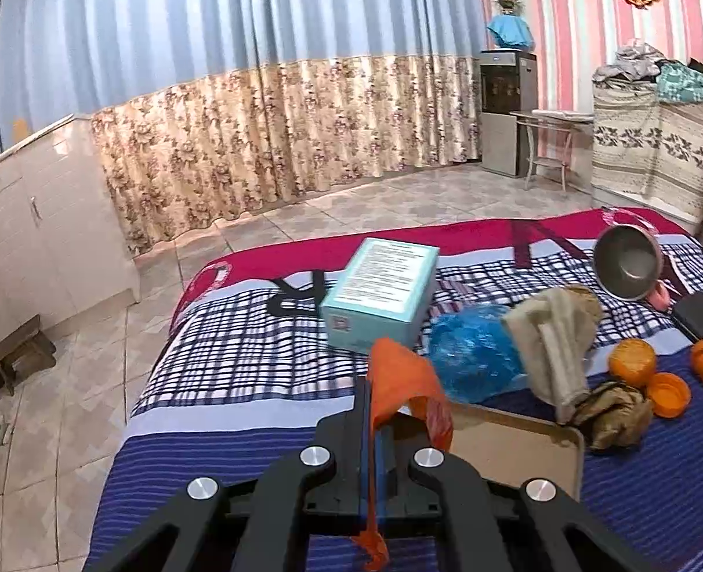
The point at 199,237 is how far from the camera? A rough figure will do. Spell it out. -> two hundred nine centimetres
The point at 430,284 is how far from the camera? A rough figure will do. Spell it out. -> thirty-one centimetres
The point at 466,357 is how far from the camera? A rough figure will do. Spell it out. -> twenty-two centimetres
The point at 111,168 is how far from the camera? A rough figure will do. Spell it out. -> one hundred sixty-three centimetres
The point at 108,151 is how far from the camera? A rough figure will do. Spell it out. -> one hundred fifty-eight centimetres
